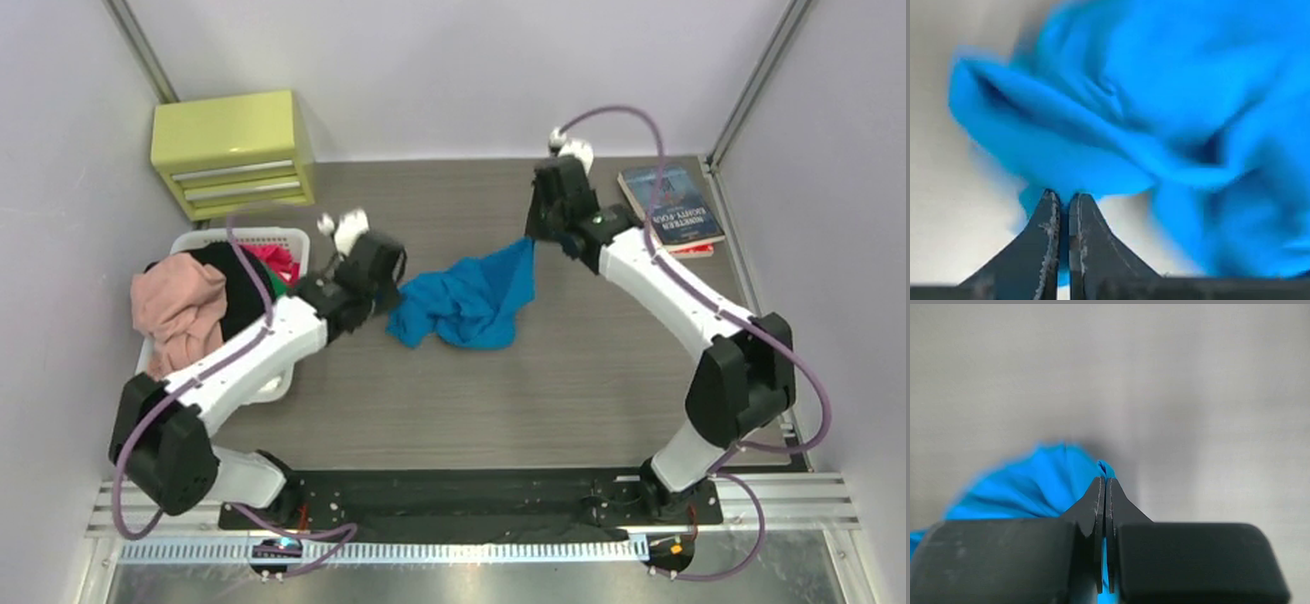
Give me the range from the camera to the blue cloth at pixel x=1247, y=124. [cm] Reply in plain English. Around 28.9 centimetres.
Point x=1223, y=5 to point x=1073, y=48, how far (cm)? Reply in plain English. My estimate is 8.6 centimetres.
Depth estimate for point x=1210, y=60, please. [cm] Reply in plain English. Roughly 27.7 centimetres.
Say the depth of point x=1200, y=241. [cm] Reply in plain English. Approximately 29.9 centimetres.
Estimate how far from the lens point x=964, y=12 is. [cm] Reply in plain English. Around 25.5 centimetres.
Depth estimate for point x=1073, y=48, please. [cm] Reply in plain English. It's roughly 25.6 centimetres from the lens.
depth of point x=1151, y=179
[cm] Reply in plain English. The depth is 27.7 centimetres.
I want to know how far point x=1223, y=5 is from the camera. [cm] Reply in plain English. The depth is 27.3 centimetres.
